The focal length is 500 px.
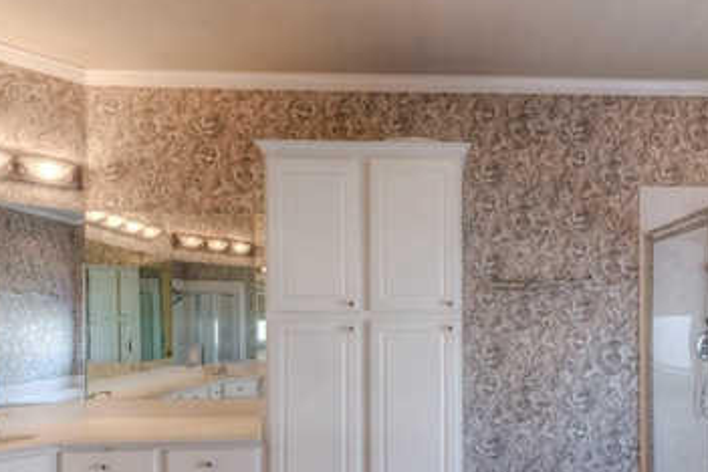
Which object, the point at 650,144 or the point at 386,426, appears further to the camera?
the point at 650,144

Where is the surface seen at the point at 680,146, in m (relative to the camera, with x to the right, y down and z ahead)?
(1.84, -0.51, 2.60)

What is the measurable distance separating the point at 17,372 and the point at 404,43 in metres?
2.46

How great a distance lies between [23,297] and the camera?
2843mm

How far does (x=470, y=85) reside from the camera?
9.29 ft

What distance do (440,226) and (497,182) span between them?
0.65m

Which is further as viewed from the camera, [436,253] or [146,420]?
[146,420]

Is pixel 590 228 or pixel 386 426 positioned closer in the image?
pixel 386 426

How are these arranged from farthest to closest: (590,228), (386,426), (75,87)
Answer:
(75,87) > (590,228) > (386,426)

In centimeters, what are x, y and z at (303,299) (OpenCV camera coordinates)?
(-20, 30, 235)

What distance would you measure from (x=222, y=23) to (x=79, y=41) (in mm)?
767

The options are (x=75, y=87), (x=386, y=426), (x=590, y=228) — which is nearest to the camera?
(x=386, y=426)

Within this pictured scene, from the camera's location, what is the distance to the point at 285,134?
9.80 ft

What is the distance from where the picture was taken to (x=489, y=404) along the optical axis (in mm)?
2582

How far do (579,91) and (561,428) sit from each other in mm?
1881

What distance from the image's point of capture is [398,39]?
98.9 inches

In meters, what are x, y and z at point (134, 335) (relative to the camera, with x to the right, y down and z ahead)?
(-1.10, 0.55, 2.90)

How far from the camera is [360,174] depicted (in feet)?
7.85

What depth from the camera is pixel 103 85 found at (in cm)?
318

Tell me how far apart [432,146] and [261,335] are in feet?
4.38

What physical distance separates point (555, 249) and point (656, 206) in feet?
2.03

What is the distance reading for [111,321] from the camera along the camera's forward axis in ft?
9.58

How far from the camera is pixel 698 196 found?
2534 mm
